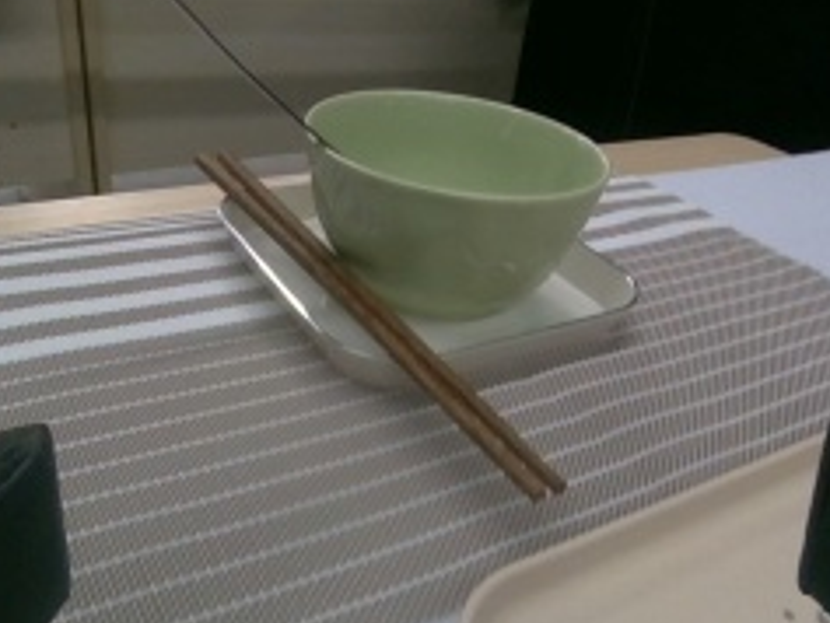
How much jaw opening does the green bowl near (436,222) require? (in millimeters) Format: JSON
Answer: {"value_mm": 102}
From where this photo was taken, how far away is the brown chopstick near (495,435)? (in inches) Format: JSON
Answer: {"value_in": 9.2}
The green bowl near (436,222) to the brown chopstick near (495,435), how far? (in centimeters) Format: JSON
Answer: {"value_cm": 7.9}
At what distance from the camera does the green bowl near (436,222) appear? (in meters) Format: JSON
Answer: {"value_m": 0.262}
